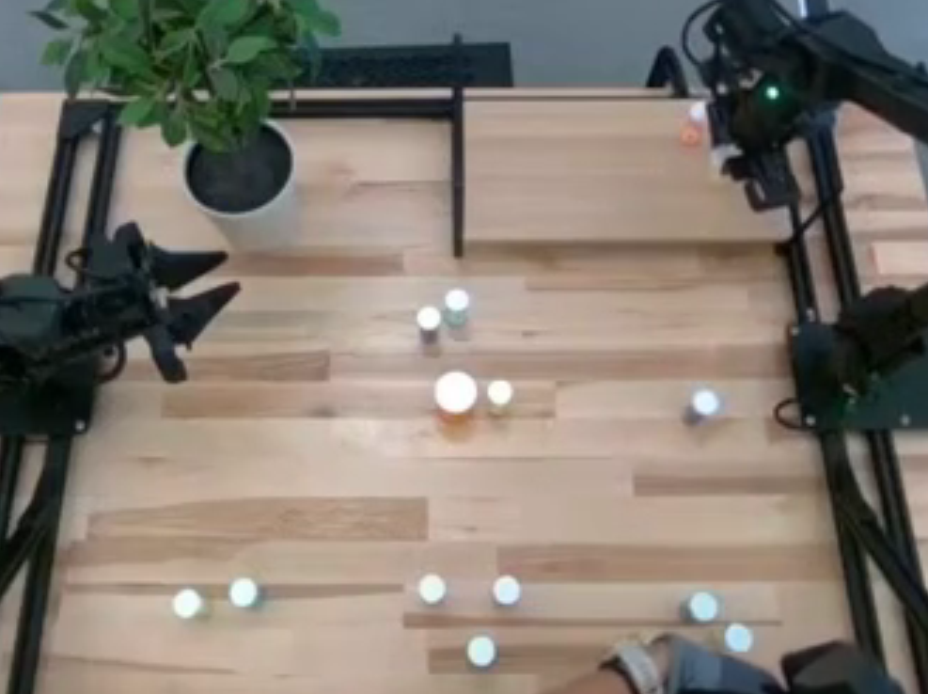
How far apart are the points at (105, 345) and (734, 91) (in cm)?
71.4
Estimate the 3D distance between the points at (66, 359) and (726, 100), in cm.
73.8
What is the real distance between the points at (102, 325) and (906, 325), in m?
0.771
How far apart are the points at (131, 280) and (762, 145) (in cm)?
65.8
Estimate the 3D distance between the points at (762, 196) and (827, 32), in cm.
19.9
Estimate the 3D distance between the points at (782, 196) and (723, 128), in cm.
12.1
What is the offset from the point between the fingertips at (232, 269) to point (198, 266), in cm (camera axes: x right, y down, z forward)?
-3.7, -0.3, 0.9
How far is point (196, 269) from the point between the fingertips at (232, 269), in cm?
4.2
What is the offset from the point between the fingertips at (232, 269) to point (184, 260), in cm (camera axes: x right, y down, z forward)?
-4.8, -0.9, -0.3
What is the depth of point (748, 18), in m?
0.881
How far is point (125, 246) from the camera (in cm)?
84.8
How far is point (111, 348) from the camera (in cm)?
88.6
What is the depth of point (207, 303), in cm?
88.4
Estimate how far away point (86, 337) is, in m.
0.859
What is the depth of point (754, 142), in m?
0.953
